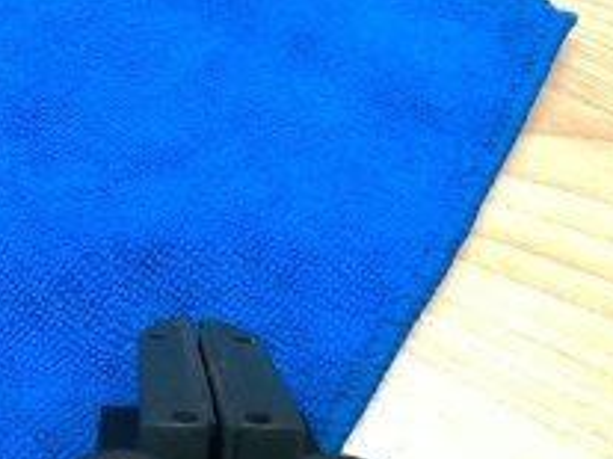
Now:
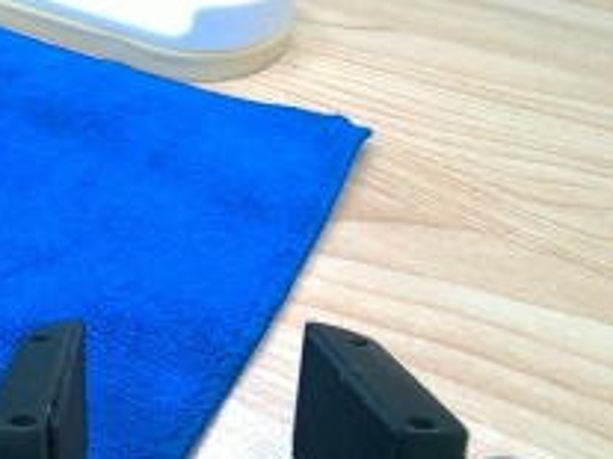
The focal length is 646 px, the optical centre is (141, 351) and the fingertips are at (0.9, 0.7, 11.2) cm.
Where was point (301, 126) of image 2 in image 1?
[481, 8]
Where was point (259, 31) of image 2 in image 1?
out of view
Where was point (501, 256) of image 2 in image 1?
out of view
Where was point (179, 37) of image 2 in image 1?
out of view
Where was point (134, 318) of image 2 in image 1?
[287, 242]
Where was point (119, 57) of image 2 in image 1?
out of view
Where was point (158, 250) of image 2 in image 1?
[307, 158]
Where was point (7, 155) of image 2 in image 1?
[113, 27]
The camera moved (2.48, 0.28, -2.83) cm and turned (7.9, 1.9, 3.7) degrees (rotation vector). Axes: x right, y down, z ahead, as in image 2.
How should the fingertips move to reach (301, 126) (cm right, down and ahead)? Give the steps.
In image 1: (481, 8)
Lens distortion: small
Corrected for the turn = (481, 8) rotated by (-7.9, -1.9, -3.7) degrees = (416, 101)
Parallax in x = 416 - 301 = 115 px
Pixels from centre = 416 - 141 = 275 px
Depth = (focal length * move right - pixels from centre * move ahead) / parallax = (646 * 2.48 - 275 * (-2.83)) / 115 = (1602.08 - (-778.25)) / 115 = 2380.33 / 115 = 20.7 cm
Right of the camera = (x - centre x) * depth / focal length = (301 - 141) * 20.7 / 646 = 5.1 cm
Down from the camera = (y - centre y) * depth / focal length = (126 - 351) * 20.7 / 646 = -7.2 cm
Offset = (right, down, depth) - fingertips = (5.1, -7.2, 20.7) - (0.9, 0.7, 11.2) = (4.2, -7.9, 9.5) cm
Would closing now pinch that exact spot? no
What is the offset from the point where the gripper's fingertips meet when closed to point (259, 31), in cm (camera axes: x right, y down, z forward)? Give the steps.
In image 1: out of view, so can't triangulate
Depth: about 21.8 cm
Right of the camera = (x - centre x) * depth / focal length = (259 - 141) * 21.8 / 646 = 4.0 cm
Down from the camera = (y - centre y) * depth / focal length = (31 - 351) * 21.8 / 646 = -10.8 cm
Offset = (right, down, depth) - fingertips = (4.0, -10.8, 21.8) - (0.9, 0.7, 11.2) = (3.1, -11.5, 10.6) cm
Would closing now pinch that exact spot? no
